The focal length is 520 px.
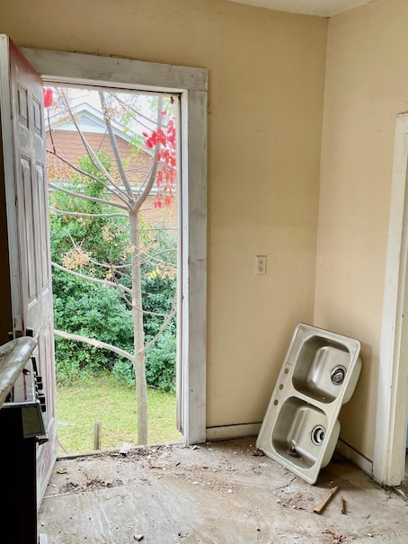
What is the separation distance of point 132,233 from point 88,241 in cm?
129

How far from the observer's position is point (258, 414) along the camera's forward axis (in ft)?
10.8

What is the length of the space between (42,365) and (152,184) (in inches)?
99.7

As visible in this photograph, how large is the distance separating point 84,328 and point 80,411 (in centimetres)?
111

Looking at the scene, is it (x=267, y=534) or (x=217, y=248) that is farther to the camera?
(x=217, y=248)

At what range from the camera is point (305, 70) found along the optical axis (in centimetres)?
316

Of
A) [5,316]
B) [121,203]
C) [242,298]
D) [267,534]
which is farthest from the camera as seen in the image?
[121,203]

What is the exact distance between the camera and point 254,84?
3.08 m

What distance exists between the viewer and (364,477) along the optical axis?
279cm

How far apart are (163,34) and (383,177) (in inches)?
55.4

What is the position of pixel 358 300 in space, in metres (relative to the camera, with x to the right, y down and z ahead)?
(0.89, 0.17, 2.92)

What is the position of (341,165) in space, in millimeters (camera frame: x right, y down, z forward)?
(811, -623, 3061)

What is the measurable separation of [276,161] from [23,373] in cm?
196

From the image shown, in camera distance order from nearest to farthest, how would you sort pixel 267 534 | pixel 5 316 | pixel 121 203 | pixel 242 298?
pixel 267 534 < pixel 5 316 < pixel 242 298 < pixel 121 203

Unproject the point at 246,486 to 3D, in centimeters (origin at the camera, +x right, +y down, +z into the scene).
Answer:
(23, 115, 269)

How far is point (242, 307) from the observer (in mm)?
3196

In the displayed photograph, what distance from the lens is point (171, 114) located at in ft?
16.5

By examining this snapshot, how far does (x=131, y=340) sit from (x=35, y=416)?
5.40 m

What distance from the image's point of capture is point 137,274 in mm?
5124

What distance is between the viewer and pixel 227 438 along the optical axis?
325 cm

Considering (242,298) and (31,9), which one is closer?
(31,9)

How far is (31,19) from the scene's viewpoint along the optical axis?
2.68 meters
